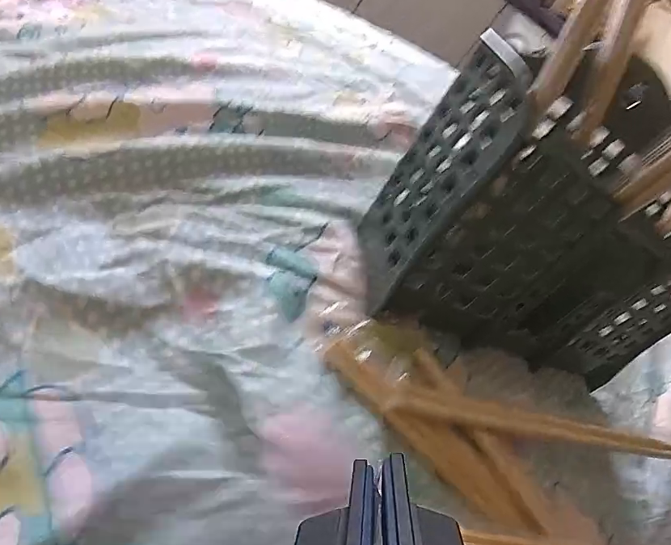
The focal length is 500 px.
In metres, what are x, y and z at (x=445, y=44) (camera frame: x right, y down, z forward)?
(0.361, -0.805, 1.580)

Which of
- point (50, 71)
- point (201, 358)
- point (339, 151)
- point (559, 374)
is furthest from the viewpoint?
point (339, 151)

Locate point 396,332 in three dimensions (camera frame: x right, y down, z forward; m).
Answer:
(0.027, 0.026, 0.218)

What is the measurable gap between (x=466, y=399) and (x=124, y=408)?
0.133 m

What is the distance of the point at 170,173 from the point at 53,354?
10.8 cm

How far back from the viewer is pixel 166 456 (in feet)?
0.438

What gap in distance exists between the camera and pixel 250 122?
0.278 m

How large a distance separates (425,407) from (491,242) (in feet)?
0.236

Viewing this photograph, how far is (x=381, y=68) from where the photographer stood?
47.4 centimetres

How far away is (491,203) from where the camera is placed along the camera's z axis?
7.11 inches

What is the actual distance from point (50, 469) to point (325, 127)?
0.258 metres

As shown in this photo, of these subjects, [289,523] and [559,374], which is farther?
[559,374]

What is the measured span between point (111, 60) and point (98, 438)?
0.746 ft

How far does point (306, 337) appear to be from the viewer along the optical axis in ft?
0.624

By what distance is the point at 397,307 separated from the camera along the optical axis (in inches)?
8.71

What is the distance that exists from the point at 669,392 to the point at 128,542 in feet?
1.296

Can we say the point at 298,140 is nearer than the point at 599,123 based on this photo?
No

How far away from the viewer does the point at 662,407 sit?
31.1cm

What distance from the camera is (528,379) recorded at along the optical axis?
0.817 feet

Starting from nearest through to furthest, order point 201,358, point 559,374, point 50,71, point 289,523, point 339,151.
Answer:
point 289,523, point 201,358, point 50,71, point 559,374, point 339,151

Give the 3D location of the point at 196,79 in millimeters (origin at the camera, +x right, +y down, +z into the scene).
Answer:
(-87, -122, 287)

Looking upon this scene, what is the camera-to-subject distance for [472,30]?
1.534 meters

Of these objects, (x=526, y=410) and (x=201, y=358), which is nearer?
(x=201, y=358)
